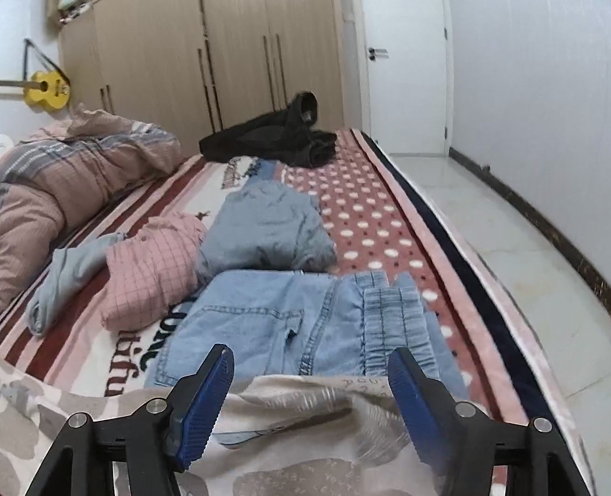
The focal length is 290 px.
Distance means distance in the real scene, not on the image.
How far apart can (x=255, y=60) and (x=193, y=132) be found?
2.163 ft

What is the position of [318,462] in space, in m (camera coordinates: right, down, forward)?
(0.008, 0.134, 0.145)

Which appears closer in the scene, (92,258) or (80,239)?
(92,258)

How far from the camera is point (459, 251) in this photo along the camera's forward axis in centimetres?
41.3

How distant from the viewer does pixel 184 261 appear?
40.6cm

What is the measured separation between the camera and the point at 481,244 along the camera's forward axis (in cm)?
130.2

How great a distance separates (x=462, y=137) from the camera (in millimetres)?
2208

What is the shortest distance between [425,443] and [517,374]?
248mm

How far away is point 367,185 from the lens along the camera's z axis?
2.104 feet

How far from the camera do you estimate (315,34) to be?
1.50 m

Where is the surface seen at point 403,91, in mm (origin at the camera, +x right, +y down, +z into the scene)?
(854, -1408, 2193)

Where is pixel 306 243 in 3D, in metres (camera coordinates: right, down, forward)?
(0.001, -0.006, 0.379)

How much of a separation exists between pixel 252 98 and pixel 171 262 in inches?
66.95

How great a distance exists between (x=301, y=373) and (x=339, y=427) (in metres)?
0.07

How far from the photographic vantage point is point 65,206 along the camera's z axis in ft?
2.25

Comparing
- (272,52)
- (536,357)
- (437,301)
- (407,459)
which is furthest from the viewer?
(272,52)

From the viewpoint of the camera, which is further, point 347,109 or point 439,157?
point 439,157

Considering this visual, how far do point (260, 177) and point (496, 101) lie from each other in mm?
1902

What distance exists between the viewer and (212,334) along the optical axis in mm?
252

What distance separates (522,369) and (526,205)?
1.76 metres

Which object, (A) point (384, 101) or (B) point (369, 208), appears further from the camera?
(A) point (384, 101)

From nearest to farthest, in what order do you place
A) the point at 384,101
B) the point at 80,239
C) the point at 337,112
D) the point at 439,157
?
the point at 80,239 → the point at 337,112 → the point at 384,101 → the point at 439,157

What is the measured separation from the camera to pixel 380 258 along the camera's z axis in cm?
40.7
